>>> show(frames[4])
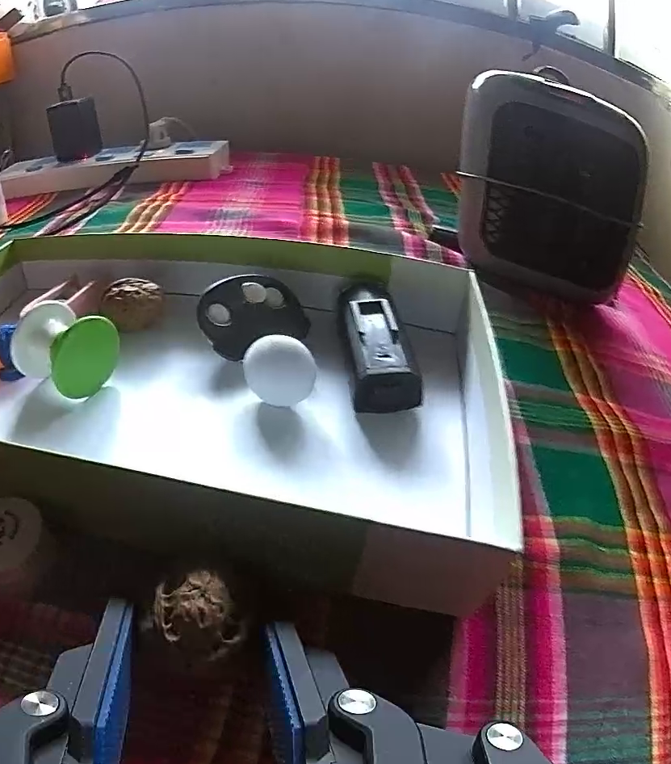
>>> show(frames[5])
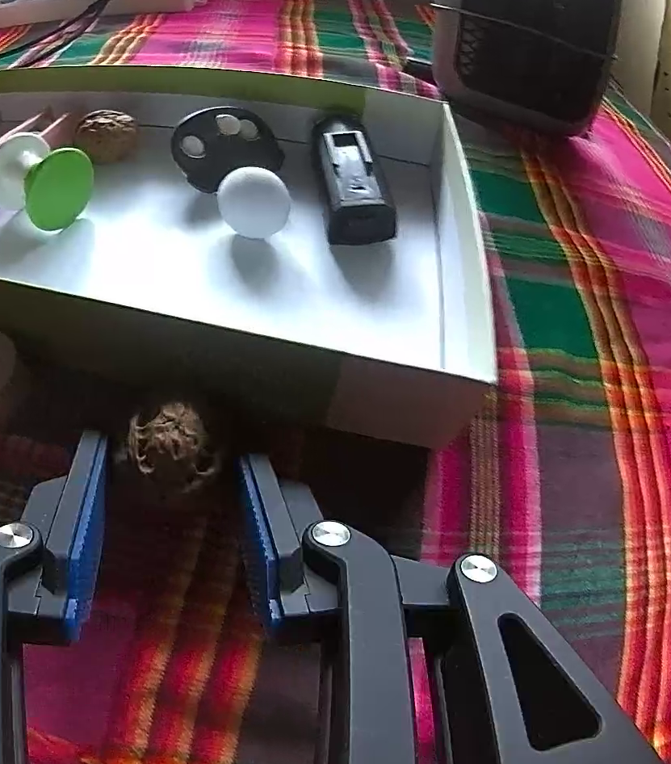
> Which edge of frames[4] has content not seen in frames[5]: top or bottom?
top
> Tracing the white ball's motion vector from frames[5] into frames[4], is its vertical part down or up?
down
